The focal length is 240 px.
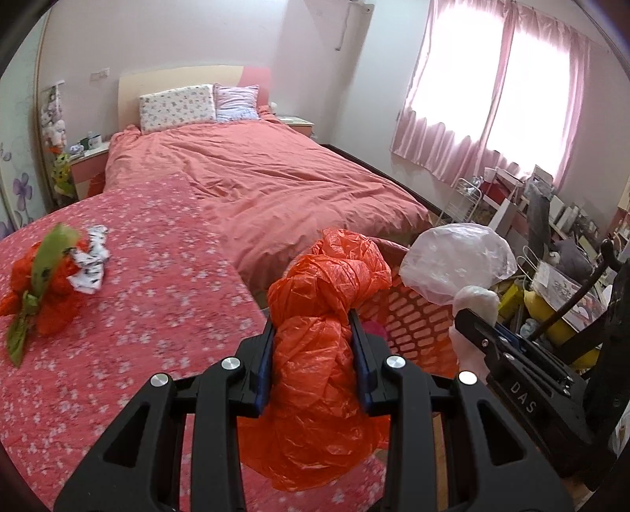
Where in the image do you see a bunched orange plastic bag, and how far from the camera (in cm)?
(315,355), 8.7 cm

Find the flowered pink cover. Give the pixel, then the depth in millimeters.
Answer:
(165, 284), 230 millimeters

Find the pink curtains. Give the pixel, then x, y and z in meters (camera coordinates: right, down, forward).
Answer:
(491, 99), at (1.547, -1.377, 1.334)

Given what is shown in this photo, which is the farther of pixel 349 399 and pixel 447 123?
pixel 447 123

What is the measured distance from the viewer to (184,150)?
3.960ft

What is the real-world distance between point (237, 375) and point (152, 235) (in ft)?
0.967

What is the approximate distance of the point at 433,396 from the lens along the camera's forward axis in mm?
62

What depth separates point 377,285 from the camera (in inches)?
4.98

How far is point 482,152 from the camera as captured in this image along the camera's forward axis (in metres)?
1.616

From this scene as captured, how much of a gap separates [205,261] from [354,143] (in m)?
3.006

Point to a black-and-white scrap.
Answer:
(91, 264)

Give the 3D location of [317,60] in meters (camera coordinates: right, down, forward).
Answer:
(0.045, -2.310, 2.154)

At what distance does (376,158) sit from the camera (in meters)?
2.655

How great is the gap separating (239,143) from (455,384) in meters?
1.642

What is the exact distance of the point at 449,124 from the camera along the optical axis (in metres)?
1.816

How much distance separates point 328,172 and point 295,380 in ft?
4.037

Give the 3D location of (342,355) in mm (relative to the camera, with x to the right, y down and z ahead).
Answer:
(11, 38, 89)

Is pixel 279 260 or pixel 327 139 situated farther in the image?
pixel 327 139

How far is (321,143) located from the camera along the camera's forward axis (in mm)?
3036

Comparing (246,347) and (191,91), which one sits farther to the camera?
(191,91)

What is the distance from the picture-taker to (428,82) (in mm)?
1786
